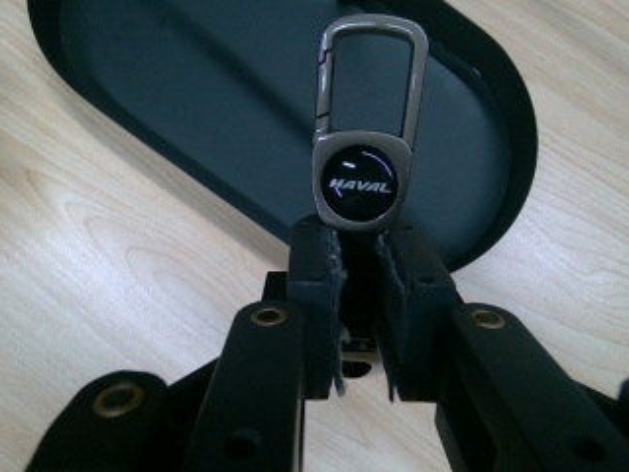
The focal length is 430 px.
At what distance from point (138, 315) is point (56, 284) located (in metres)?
0.051

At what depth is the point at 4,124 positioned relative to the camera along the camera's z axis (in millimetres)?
251

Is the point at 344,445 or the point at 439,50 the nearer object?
the point at 344,445

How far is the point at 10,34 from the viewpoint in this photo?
0.842 ft

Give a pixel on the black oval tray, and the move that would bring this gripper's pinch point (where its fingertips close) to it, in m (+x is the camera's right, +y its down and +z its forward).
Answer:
[500,118], offset (0.100, -0.075, 0.137)

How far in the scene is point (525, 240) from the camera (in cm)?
24.6

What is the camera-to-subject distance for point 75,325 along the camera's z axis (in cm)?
23.9

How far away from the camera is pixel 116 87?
25.2cm

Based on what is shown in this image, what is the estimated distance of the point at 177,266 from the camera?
0.797 feet

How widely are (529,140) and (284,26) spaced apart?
156mm

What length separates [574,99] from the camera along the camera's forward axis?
256 mm

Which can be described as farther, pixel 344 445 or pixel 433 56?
pixel 433 56

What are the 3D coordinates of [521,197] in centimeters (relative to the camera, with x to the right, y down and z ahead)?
(10.8, -2.0, 22.1)

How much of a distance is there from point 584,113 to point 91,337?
1.038ft

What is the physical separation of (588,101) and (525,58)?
0.046 m

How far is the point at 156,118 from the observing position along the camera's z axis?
9.85 inches

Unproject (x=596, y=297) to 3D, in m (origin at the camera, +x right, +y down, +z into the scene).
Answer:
(0.163, 0.036, 0.244)

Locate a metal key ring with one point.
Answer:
(366, 126)
